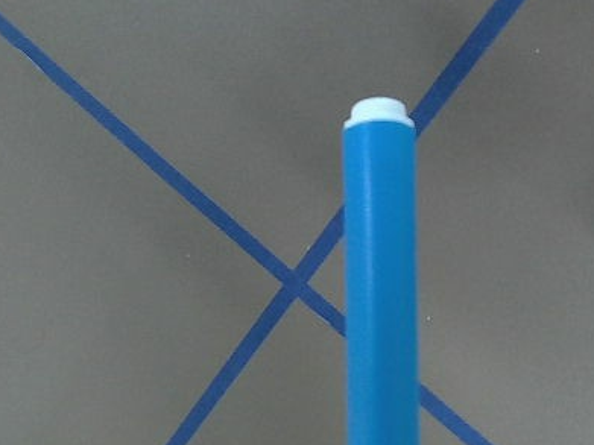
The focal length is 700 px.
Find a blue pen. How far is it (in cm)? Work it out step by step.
Location: (379, 129)
Endpoints: (348, 359), (416, 358)
Apparent size = sqrt((416 - 348)^2 + (359 - 358)^2) = 68 px
Physical size: about 1.4 cm
Distance from the camera = focal length * physical size / apparent size = 700 * 1.4 / 68 = 14.4 cm
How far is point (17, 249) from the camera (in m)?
0.452
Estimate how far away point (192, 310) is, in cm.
41.1
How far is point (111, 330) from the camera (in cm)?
43.7
